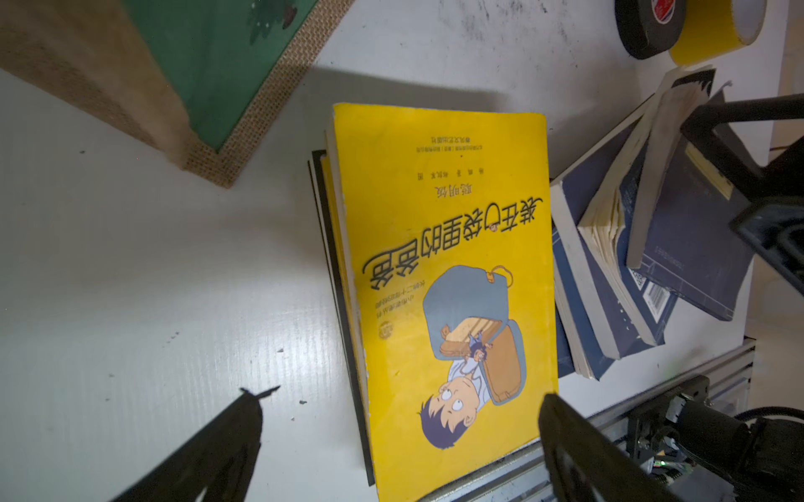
How far ahead of the fingertips, along the approach axis, is the black tape roll @ (649, 19)? -> The black tape roll @ (649, 19) is 0.261m ahead.
What two moves in the plane at right angles to the fingers would put the TCP in line with the black tape roll @ (649, 19)? -> 0.231m right and 0.150m up, roughly.
How long is a straight line from the fingertips to the yellow tape roll @ (721, 23)? -> About 0.440m from the yellow tape roll @ (721, 23).
